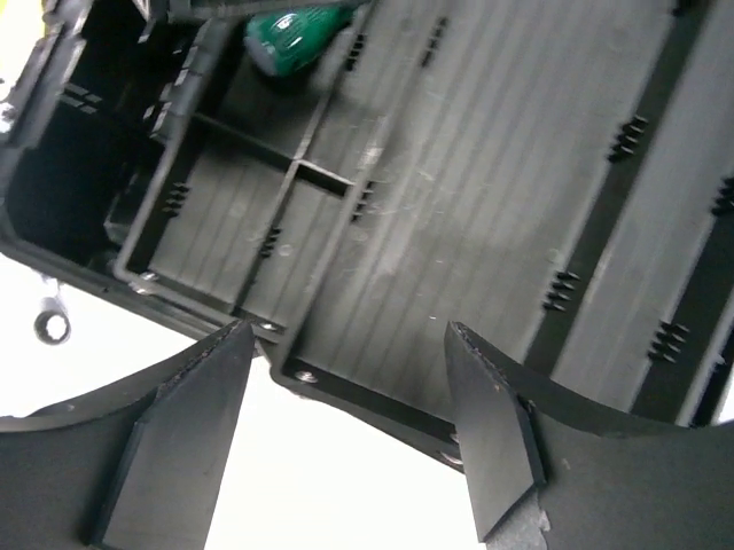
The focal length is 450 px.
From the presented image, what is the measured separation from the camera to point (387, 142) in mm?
183

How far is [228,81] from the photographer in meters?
0.239

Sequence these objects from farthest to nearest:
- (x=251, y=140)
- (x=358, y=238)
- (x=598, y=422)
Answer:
(x=251, y=140) → (x=358, y=238) → (x=598, y=422)

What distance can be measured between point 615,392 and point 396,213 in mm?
122

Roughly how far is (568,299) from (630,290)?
2.9 cm

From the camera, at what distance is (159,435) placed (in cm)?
8.3

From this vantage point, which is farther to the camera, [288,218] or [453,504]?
[453,504]

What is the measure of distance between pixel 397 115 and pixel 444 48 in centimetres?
3.4

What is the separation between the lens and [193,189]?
242 millimetres

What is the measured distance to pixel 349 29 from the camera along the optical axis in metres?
0.239

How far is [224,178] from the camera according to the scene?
24.2 centimetres

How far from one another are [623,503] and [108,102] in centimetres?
36.6

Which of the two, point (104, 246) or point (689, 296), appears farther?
point (104, 246)

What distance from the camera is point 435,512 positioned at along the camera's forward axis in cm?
39.0

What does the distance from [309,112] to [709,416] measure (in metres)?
0.252

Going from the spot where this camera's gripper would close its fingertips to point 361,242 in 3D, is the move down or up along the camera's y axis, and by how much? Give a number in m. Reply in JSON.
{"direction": "up", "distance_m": 0.033}

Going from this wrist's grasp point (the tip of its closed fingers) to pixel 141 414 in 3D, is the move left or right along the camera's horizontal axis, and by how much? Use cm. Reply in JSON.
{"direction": "left", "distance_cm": 3.3}

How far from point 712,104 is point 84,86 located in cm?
34.9

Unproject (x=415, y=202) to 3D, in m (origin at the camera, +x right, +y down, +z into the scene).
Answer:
(0.020, -0.033, 0.185)

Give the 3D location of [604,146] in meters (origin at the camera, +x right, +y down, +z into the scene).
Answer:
(0.102, -0.058, 0.192)

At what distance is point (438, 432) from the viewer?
0.587 ft

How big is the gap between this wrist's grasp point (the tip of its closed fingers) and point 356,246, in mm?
47

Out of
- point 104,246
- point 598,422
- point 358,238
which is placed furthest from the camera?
point 104,246

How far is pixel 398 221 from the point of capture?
18.5 cm

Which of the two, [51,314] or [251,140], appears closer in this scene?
[251,140]

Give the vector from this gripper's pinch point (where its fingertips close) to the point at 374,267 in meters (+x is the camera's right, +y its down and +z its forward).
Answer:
(0.009, -0.022, 0.036)

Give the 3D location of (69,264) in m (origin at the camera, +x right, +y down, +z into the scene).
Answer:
(-0.186, -0.011, 0.278)
